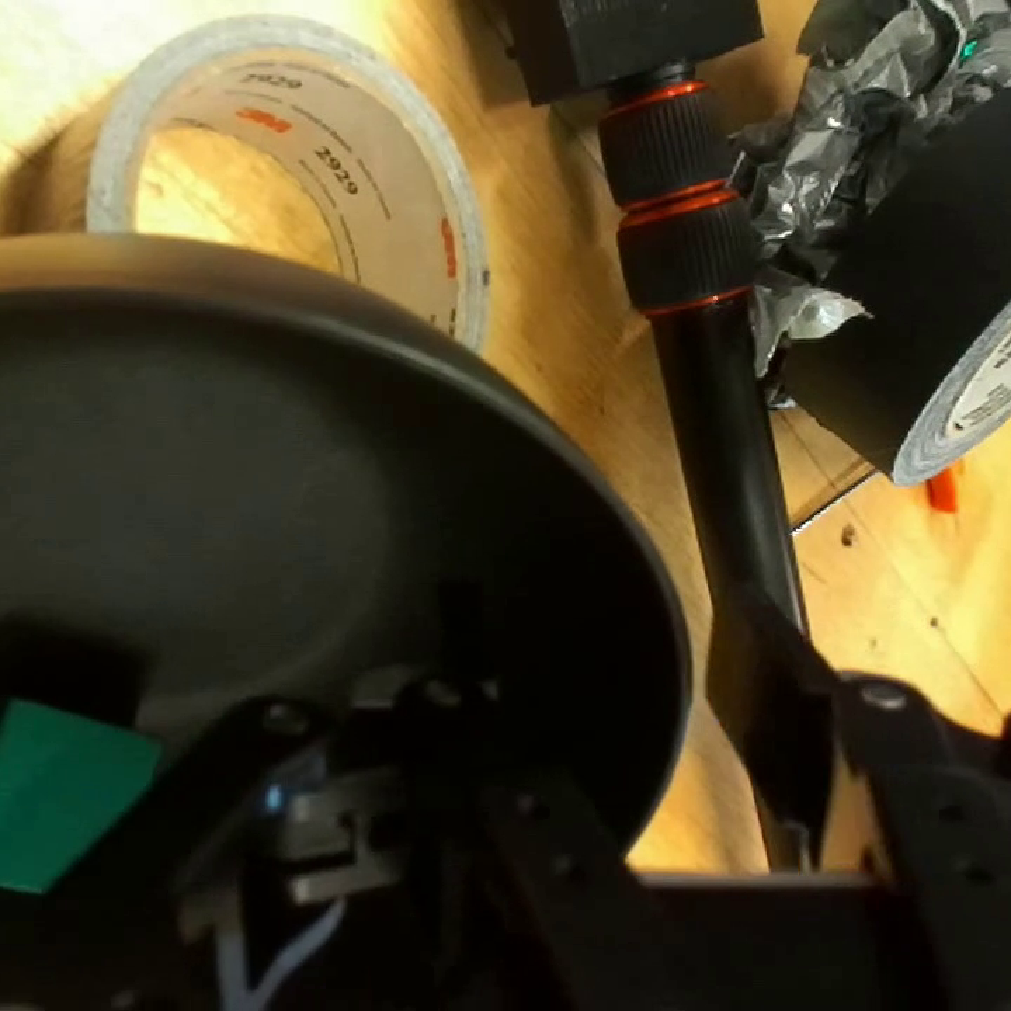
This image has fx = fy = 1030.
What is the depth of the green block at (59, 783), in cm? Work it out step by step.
Real size ~ 3.4 cm
Edges: (23, 894), (82, 715)
Size in pixels = sqrt((82 - 23)**2 + (894 - 715)**2) = 188 px
Depth = focal length * real size / size in pixels = 1030 * 3.4 / 188 = 18.6 cm
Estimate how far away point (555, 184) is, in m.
0.308
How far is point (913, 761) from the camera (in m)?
0.107
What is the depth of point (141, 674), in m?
0.227
